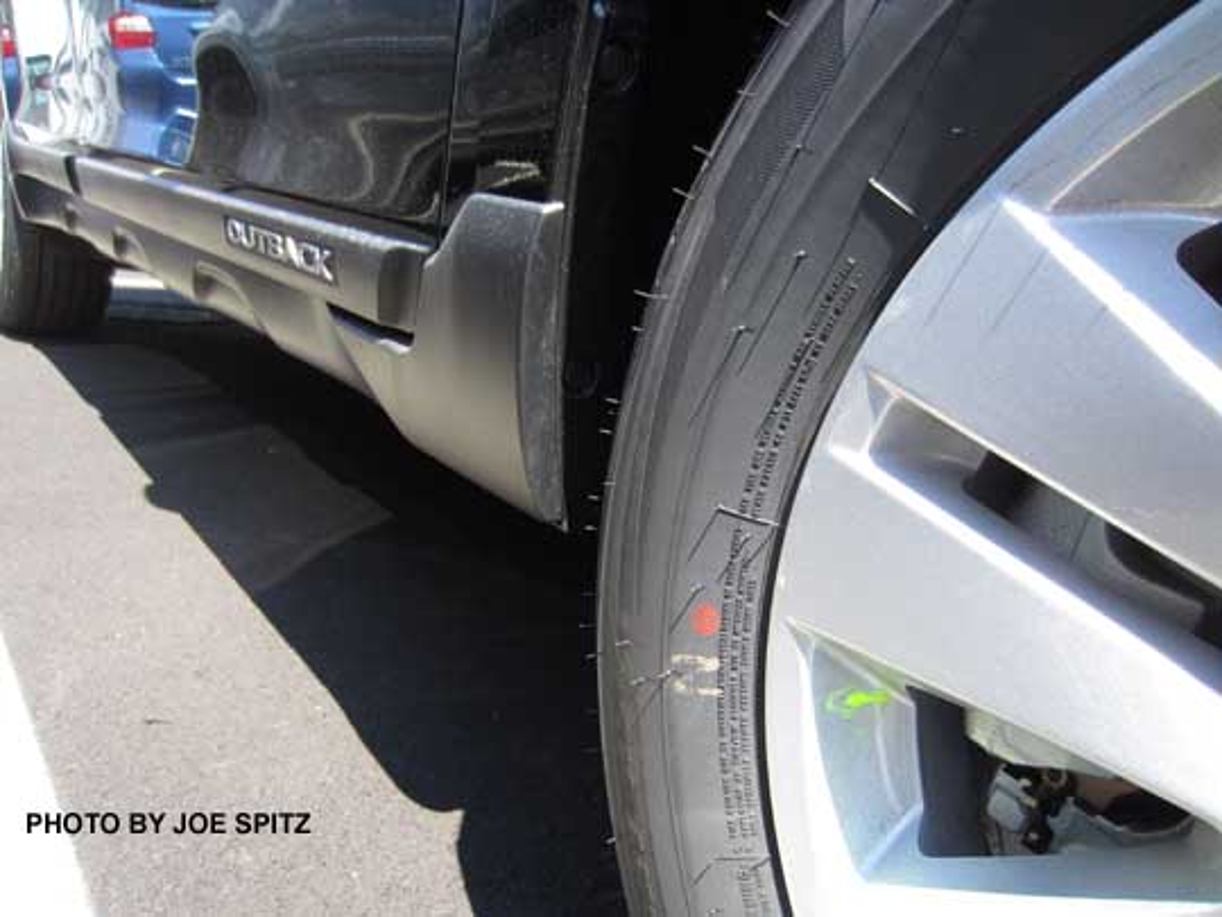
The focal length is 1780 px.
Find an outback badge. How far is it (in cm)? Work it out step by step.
Pixel: (281, 247)
Opposite edges: (225, 227), (333, 268)
Size in the image = √((333 − 225)² + (268 − 227)²) = 116 px
Actual size ≈ 9.5 cm
Distance = focal length × actual size / size in the image = 1780 × 9.5 / 116 = 145.8 cm
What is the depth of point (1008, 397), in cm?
99.4
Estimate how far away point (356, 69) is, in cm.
135.9
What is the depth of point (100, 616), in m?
1.773
